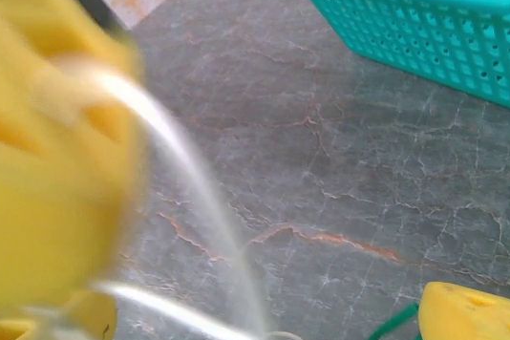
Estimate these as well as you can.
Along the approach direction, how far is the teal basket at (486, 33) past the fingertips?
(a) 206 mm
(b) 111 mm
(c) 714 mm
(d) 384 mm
b
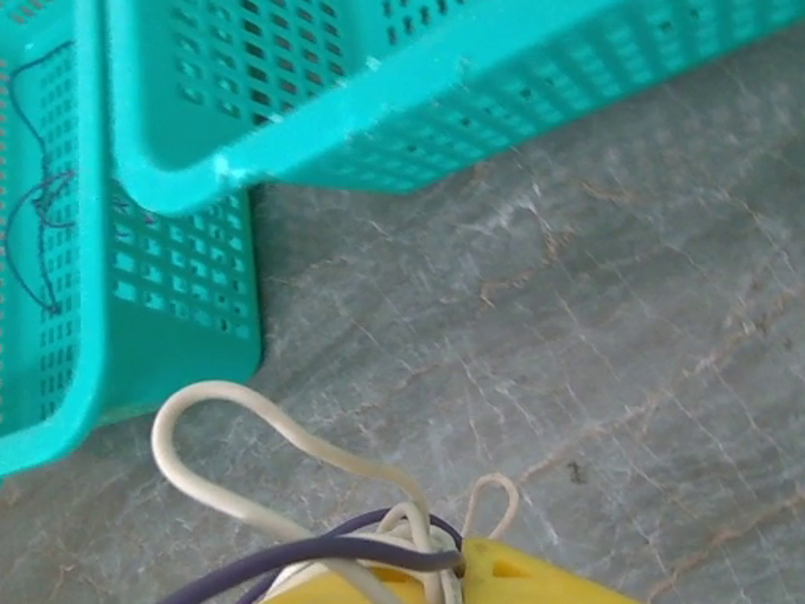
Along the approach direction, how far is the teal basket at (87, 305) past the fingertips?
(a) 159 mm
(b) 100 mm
b
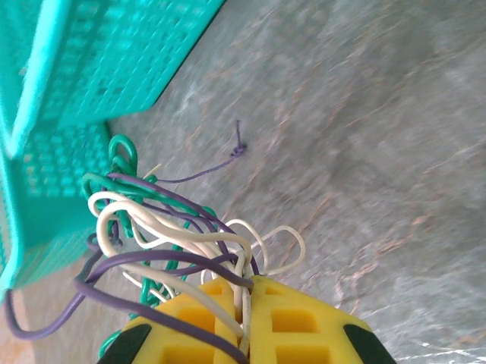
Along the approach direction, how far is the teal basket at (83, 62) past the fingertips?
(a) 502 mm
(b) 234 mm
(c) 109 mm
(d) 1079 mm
c
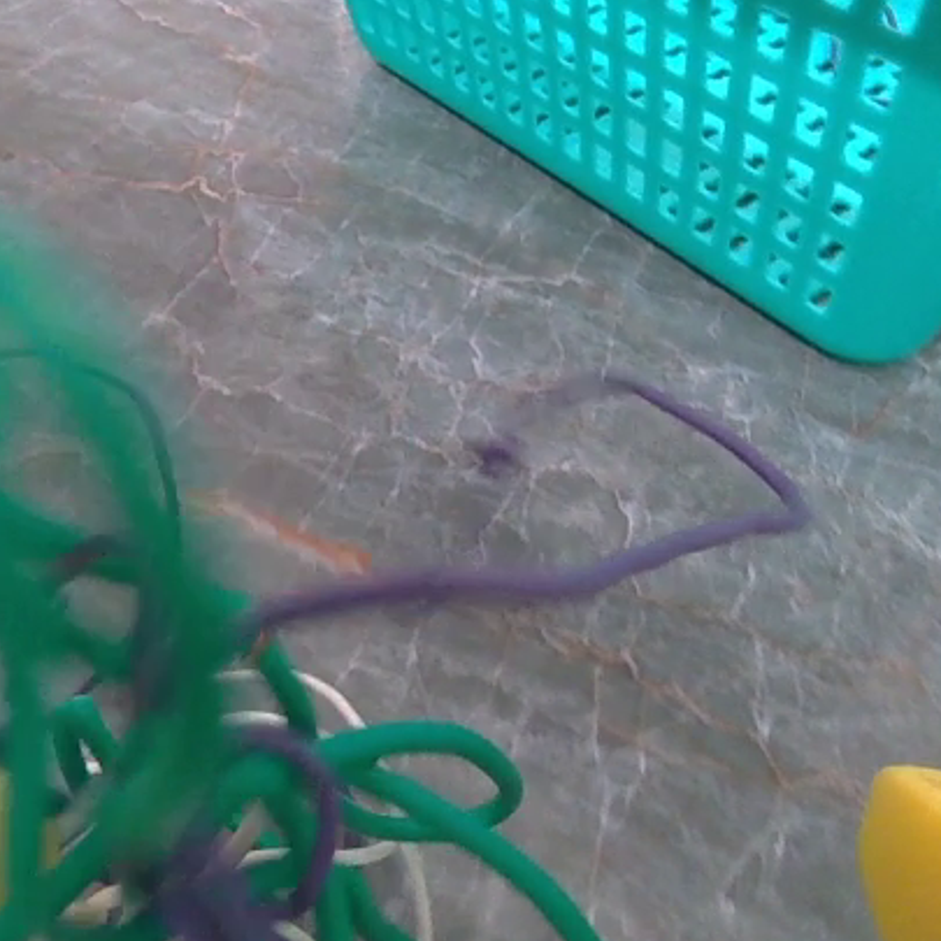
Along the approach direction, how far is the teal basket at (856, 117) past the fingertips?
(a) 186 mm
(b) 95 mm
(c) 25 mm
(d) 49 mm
b
